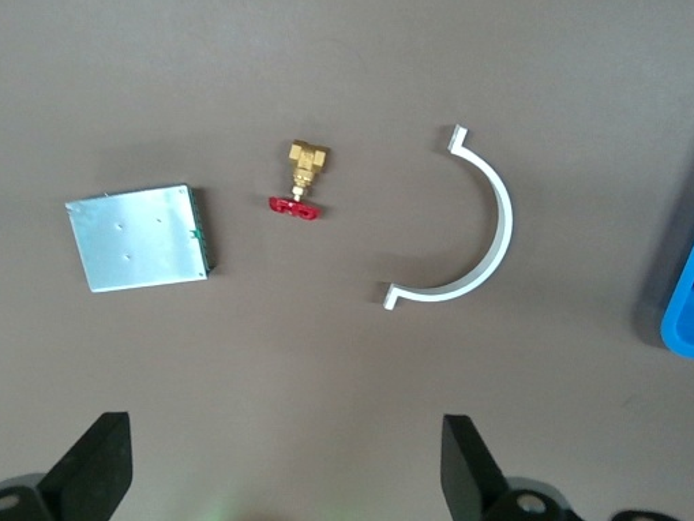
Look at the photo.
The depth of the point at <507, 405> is 0.619 meters.
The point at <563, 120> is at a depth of 0.520 meters.
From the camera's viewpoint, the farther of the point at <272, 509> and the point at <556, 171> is the point at <272, 509>.
